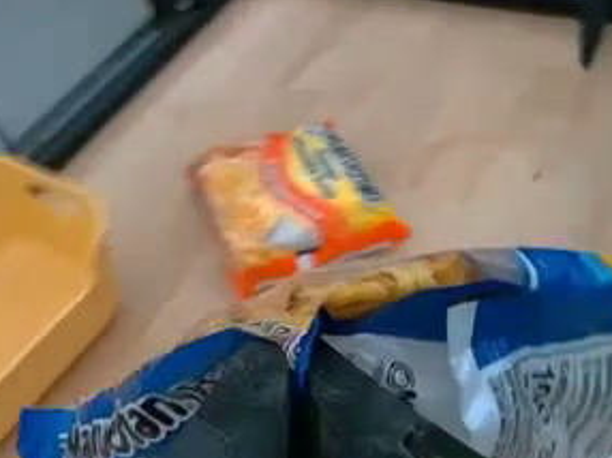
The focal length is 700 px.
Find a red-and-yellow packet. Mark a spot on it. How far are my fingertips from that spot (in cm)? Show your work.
Where the fingertips would meet: pixel (294, 370), depth ≈ 11.0 cm
Red-and-yellow packet: pixel (302, 212), depth ≈ 42.7 cm
Ahead = object depth − fingertip depth = 42.7 − 11.0 = 31.7 cm
Right of the fingertips ≈ 3.4 cm
Down from the fingertips ≈ -4.1 cm
Distance = √(ahead² + right² + down²) = √(31.7² + 3.4² + (-4.1)²) = 32.1 cm
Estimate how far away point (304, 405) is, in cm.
8.5
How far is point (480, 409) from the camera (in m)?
0.13
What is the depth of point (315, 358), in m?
0.09
